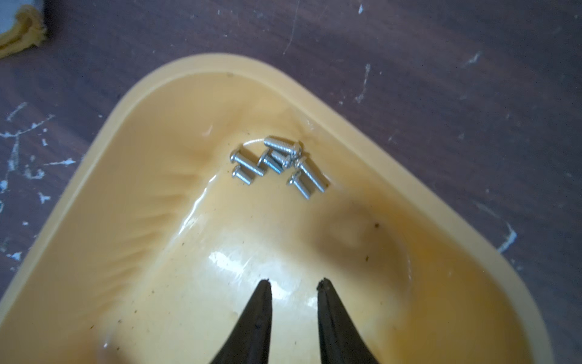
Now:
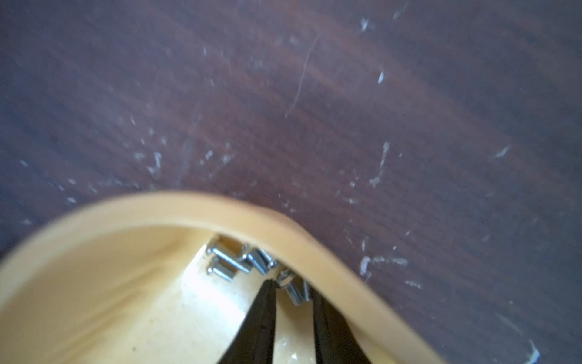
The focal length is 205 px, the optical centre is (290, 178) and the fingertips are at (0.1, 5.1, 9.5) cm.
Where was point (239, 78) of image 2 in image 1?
[246, 29]
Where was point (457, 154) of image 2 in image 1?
[431, 65]
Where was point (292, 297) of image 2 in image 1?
[302, 190]
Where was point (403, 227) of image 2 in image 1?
[386, 133]
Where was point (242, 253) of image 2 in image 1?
[258, 159]
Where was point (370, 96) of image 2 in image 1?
[352, 26]
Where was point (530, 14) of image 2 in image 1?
out of view
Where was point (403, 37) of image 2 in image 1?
out of view
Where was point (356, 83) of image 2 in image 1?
[340, 17]
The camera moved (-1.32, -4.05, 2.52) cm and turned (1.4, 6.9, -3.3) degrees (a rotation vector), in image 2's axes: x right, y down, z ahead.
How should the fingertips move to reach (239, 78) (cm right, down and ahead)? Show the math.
Same point in image 1: (246, 29)
Lens distortion: small, but non-square pixels can throw off triangulation
Depth by eye ≈ 10.3 cm
Right of the camera ≈ -2.5 cm
Down from the camera ≈ -4.7 cm
Offset = (right, down, depth) - fingertips = (-2.5, -4.7, 10.3) - (0.1, 5.1, 9.5) = (-2.6, -9.8, 0.8) cm
Between the fingers? no
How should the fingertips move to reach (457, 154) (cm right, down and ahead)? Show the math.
Same point in image 1: (431, 65)
Lens distortion: small, but non-square pixels can throw off triangulation
Depth by eye ≈ 9.8 cm
Right of the camera = (x - centre x) * depth / focal length = (457 - 290) * 9.8 / 205 = 8.0 cm
Down from the camera = (y - centre y) * depth / focal length = (154 - 178) * 9.8 / 205 = -1.1 cm
Offset = (right, down, depth) - fingertips = (8.0, -1.1, 9.8) - (0.1, 5.1, 9.5) = (7.9, -6.2, 0.3) cm
Between the fingers? no
